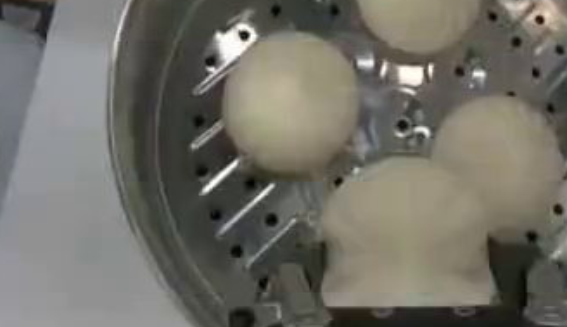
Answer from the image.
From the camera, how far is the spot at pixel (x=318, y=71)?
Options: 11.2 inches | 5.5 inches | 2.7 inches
11.2 inches
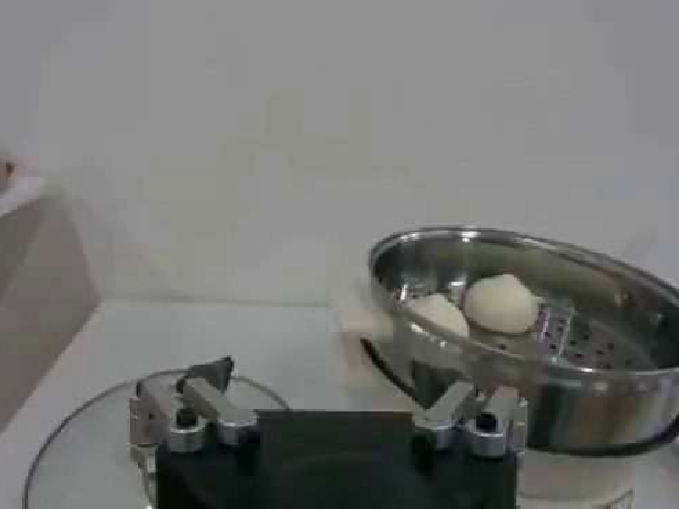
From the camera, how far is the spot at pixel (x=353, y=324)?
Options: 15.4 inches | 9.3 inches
15.4 inches
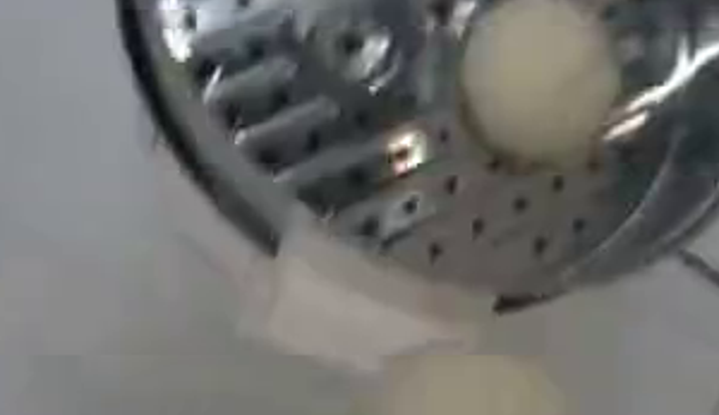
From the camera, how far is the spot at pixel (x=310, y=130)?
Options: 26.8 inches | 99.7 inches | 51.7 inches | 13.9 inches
13.9 inches
